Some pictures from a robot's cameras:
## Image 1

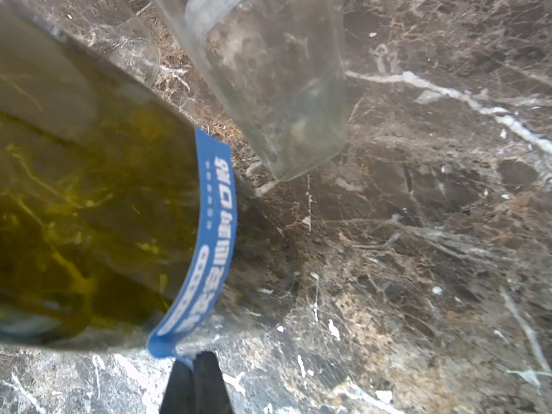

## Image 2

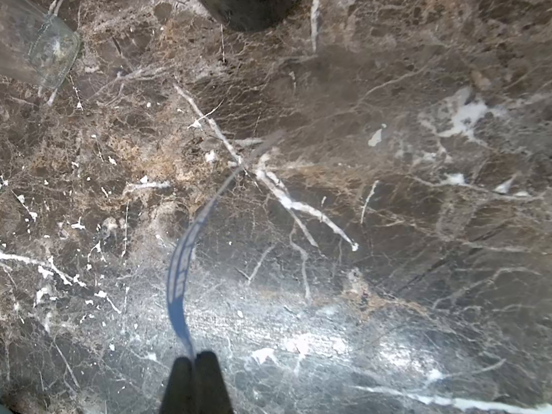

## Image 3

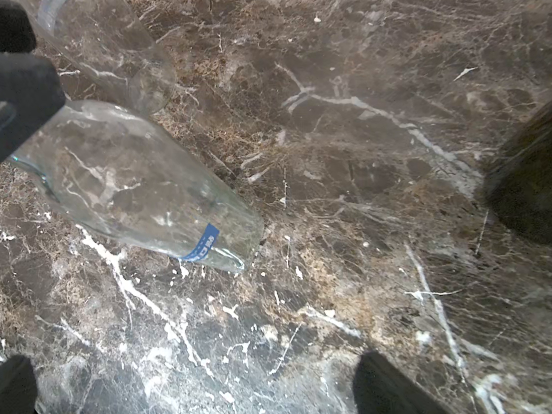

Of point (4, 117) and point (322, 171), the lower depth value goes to point (4, 117).
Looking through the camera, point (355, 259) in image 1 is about 0.216 m away.
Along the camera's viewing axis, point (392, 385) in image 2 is 0.246 m out.
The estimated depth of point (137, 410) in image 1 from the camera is 0.220 m.
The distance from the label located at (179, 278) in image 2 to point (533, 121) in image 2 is 0.240 m.
